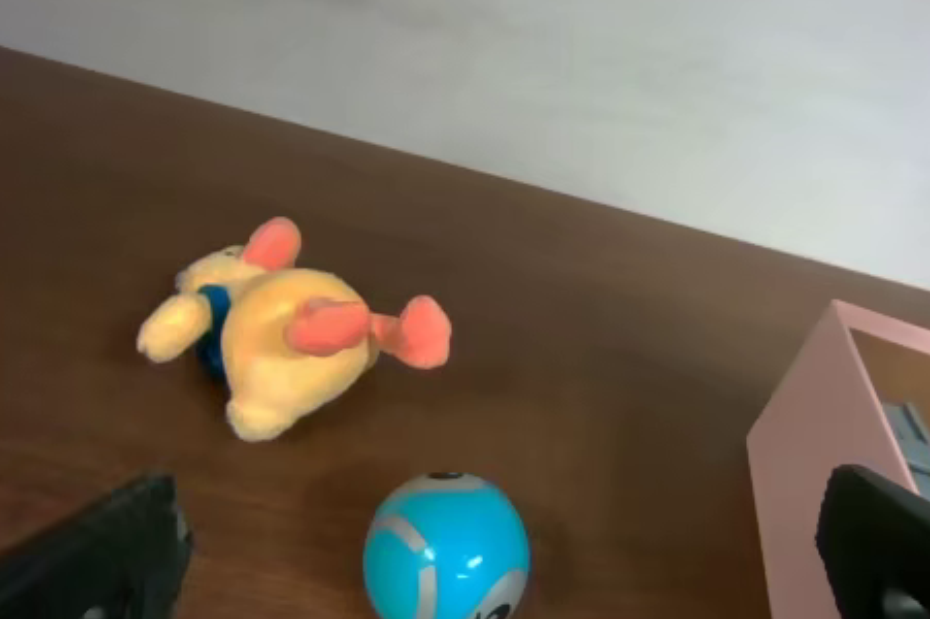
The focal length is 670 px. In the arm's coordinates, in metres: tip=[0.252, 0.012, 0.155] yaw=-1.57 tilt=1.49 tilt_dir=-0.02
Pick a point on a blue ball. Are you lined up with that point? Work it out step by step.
Blue ball: pixel (446, 541)
Where the gripper would land if lowered straight down: below the picture
Gap right in the picture: about 0.008 m
Gap up in the picture: about 0.076 m
Picture right, in the arm's axes = (cos(yaw), sin(yaw)) = (cos(-1.57), sin(-1.57)) = (0.001, -1.000)
Picture up, in the arm's axes = (-sin(yaw), cos(yaw)) = (1.000, 0.001)
Move = gap right * picture right + gap up * picture up = 0.008 * (0.001, -1.000) + 0.076 * (1.000, 0.001) = (0.076, -0.008) m
Target = tip + move = (0.252, 0.012) + (0.076, -0.008) = (0.328, 0.004) m
Distance to move = sqrt(0.076^2 + (-0.008)^2) = 0.076 m
Lined up (within 0.02 m)? 0.076 >= 0.02, so no
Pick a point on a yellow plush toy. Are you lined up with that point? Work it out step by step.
Yellow plush toy: pixel (281, 327)
Where the gripper would land if lowered straight down: below the picture
Gap right in the picture: about -0.070 m
Gap up in the picture: about 0.161 m
Picture right, in the arm's axes = (cos(yaw), sin(yaw)) = (cos(-1.57), sin(-1.57)) = (0.001, -1.000)
Picture up, in the arm's axes = (-sin(yaw), cos(yaw)) = (1.000, 0.001)
Move = gap right * picture right + gap up * picture up = -0.070 * (0.001, -1.000) + 0.161 * (1.000, 0.001) = (0.161, 0.070) m
Target = tip + move = (0.252, 0.012) + (0.161, 0.070) = (0.413, 0.082) m
Distance to move = sqrt(0.161^2 + 0.070^2) = 0.176 m
Lined up (within 0.02 m)? 0.176 >= 0.02, so no
